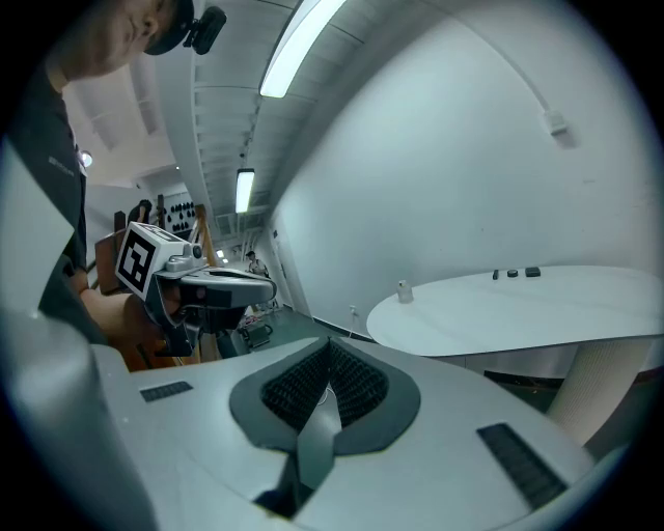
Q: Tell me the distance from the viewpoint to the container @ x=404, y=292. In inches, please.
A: About 25.7 inches.
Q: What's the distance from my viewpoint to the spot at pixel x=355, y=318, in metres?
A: About 1.650 metres.
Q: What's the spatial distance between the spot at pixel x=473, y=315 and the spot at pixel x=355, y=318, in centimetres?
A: About 136.0 centimetres.
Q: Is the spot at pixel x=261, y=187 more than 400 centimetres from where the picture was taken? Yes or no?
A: No.
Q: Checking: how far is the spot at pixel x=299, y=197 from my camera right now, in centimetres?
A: About 190.9 centimetres.
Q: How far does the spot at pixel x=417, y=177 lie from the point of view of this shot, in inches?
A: About 30.2 inches.
